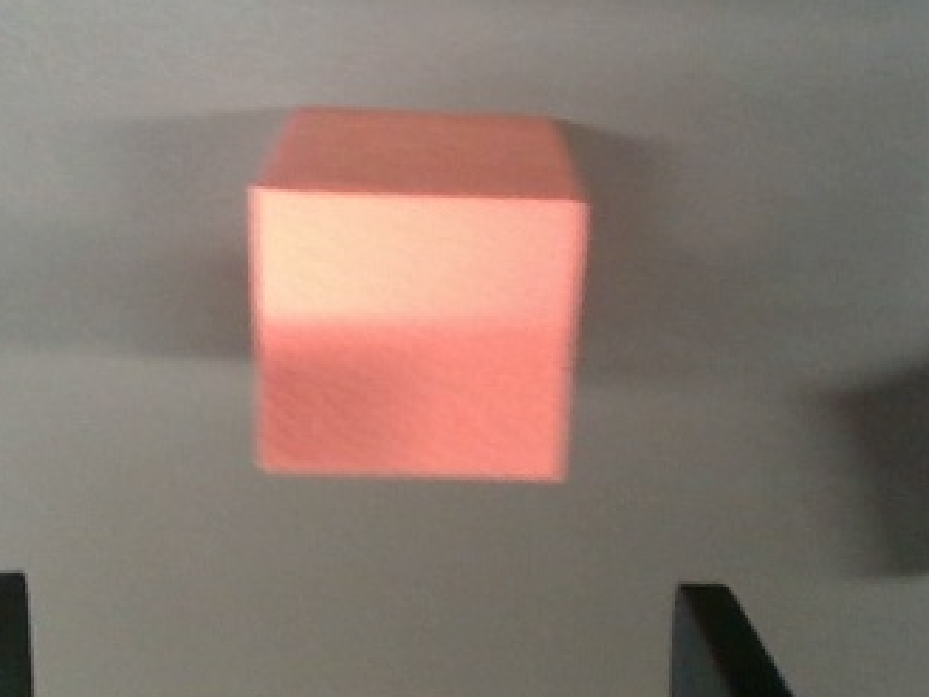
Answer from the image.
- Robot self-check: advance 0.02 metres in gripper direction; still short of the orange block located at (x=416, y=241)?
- Yes.
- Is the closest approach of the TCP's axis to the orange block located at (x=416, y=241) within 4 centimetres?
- No.
